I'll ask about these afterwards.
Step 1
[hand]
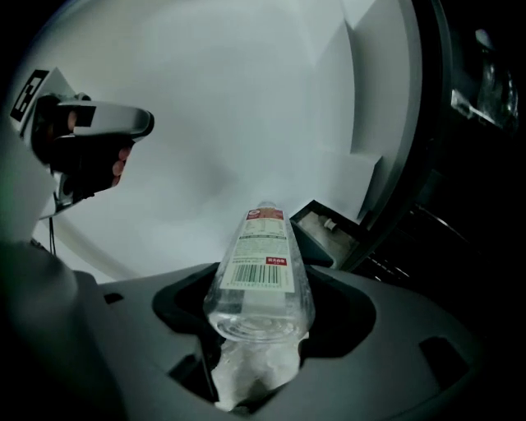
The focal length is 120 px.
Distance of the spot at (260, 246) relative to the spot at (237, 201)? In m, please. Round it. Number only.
0.33
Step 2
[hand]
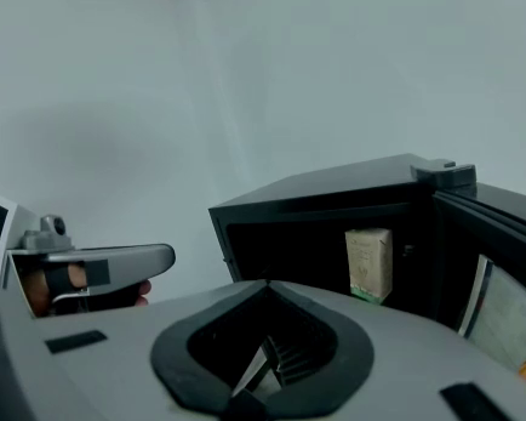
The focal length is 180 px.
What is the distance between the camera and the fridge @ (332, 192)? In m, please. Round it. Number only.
0.21
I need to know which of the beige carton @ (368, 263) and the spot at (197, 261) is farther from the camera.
spot at (197, 261)
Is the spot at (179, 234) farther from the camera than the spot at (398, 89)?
yes
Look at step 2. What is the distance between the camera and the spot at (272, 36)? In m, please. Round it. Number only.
0.46
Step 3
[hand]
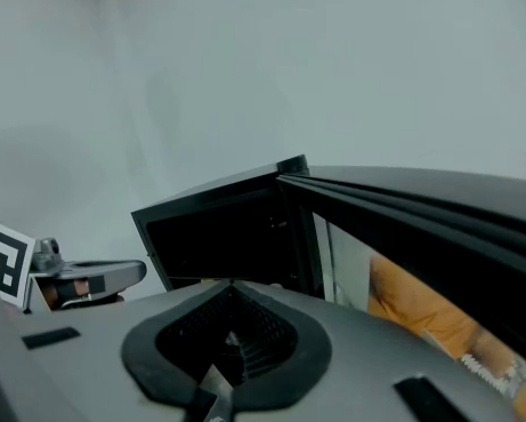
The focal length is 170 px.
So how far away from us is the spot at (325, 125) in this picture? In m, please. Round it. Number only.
0.51
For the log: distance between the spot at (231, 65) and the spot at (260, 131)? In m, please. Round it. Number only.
0.26
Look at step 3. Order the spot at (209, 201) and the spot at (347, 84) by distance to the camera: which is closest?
spot at (209, 201)
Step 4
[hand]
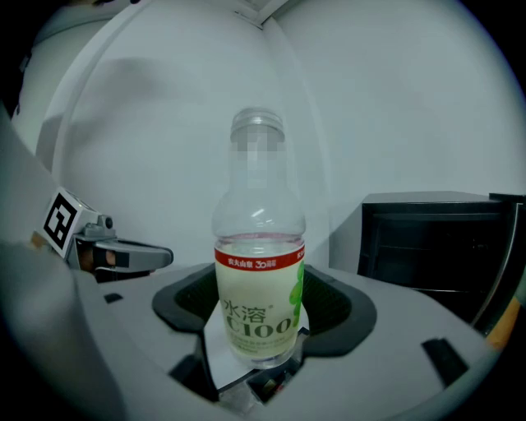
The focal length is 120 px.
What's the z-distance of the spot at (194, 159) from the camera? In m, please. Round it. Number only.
0.33
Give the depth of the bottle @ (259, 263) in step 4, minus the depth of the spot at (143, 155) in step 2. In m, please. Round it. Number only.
-0.50
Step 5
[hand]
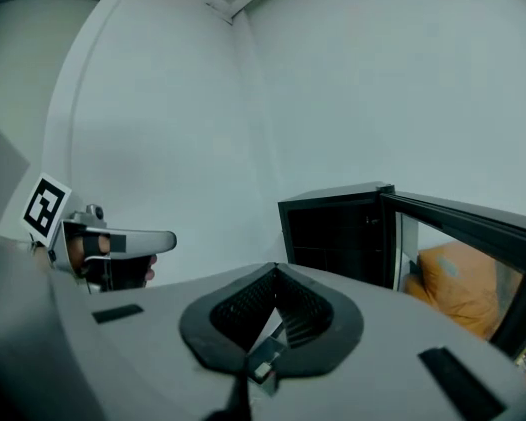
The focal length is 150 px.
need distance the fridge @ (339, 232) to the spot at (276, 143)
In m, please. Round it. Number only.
0.65
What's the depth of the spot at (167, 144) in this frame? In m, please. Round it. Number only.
0.57
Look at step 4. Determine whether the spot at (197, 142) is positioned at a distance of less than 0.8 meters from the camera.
yes
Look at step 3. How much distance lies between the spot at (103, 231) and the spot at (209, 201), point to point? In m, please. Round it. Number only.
0.57
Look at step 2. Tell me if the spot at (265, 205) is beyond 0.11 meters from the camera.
yes
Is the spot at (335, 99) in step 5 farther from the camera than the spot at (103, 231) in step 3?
yes
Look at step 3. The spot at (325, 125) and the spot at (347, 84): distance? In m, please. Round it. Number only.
0.15
